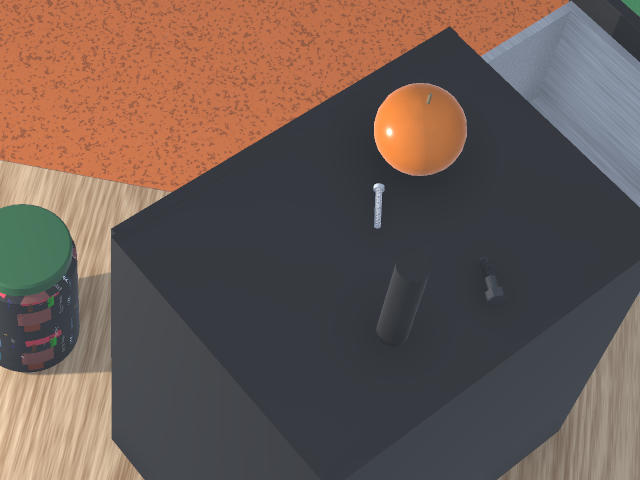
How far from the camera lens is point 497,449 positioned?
1212 millimetres

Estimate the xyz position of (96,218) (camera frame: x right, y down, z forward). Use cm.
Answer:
(-21.1, -2.0, 141.0)

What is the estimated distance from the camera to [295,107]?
2.457m

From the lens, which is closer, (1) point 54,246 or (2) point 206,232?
(2) point 206,232

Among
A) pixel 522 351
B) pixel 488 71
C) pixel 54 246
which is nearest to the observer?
pixel 522 351

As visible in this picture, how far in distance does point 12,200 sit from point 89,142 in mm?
972

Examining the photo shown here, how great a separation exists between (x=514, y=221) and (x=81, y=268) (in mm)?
479

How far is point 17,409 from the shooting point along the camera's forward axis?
1295 millimetres

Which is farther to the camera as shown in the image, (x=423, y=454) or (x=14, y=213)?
(x=14, y=213)

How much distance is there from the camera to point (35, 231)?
1.224m

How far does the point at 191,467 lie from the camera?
1.147 metres

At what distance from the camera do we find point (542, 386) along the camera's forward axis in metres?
1.150

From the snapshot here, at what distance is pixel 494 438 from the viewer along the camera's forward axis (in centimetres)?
117.1

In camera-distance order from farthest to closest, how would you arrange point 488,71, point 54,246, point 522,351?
point 54,246, point 488,71, point 522,351

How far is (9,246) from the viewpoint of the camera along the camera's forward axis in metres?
1.213

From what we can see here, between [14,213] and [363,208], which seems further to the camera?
[14,213]

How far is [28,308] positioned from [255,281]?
28.2 centimetres

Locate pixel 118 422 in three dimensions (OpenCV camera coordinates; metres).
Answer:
(-0.168, 0.152, 1.246)

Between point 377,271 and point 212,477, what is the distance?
8.51 inches

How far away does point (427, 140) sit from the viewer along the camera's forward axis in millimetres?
1030

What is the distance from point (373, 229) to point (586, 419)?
40.7cm

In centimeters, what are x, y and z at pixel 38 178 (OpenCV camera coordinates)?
(-26.9, -5.9, 142.7)

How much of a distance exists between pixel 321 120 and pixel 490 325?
0.201 metres
